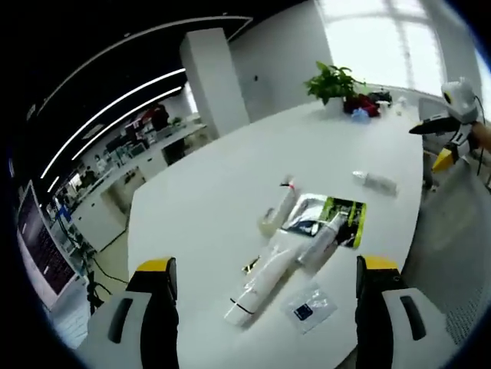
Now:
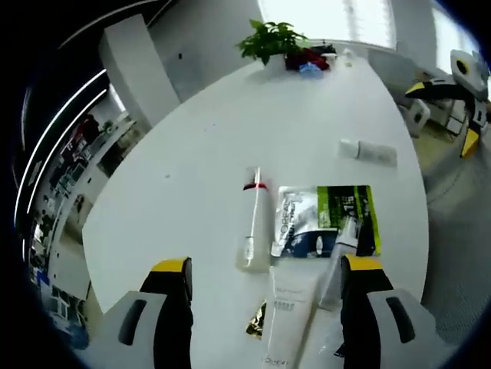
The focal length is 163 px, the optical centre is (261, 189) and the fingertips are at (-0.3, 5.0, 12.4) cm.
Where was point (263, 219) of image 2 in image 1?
[285, 207]
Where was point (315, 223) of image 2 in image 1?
[317, 216]
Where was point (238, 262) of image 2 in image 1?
[258, 220]
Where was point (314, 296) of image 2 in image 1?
[294, 256]
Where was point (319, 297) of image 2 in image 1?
[298, 257]
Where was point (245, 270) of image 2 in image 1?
[262, 230]
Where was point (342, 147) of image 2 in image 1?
[355, 175]
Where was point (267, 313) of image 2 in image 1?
[261, 257]
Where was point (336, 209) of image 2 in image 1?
[334, 212]
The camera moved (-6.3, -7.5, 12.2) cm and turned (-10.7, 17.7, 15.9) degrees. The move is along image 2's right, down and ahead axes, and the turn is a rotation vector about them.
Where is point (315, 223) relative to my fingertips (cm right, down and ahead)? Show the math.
Match in image 1: (317, 216)
Lens distortion: small
Without the rotation = (317, 216) rotated by (10.7, -17.7, -15.9) degrees = (266, 176)
Disparity in x = 266 - 315 = -49 px
Pixels from centre = 266 - 261 = 5 px
Depth = (focal length · move right - pixels from centre · move ahead) / disparity = (163 · (-6.3) - 5 · 12.2) / (-49) = (-1026.9 - 61) / (-49) = -1087.9 / (-49) = 22.2 cm
Right of the camera ≈ 7.8 cm
Down from the camera ≈ 4.9 cm
Offset = (right, down, depth) - fingertips = (7.8, 4.9, 22.2) - (-0.3, 5.0, 12.4) = (8.1, -0.1, 9.8) cm
Would the fingertips close on that exact spot? no
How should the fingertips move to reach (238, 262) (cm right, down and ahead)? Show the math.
Match in image 1: (258, 220)
Lens distortion: too large to triangulate
Depth by eye ≈ 18.9 cm
Right of the camera ≈ -2.8 cm
Down from the camera ≈ 9.2 cm
Offset = (right, down, depth) - fingertips = (-2.8, 9.2, 18.9) - (-0.3, 5.0, 12.4) = (-2.5, 4.2, 6.5) cm
Would the fingertips close on that exact spot? no
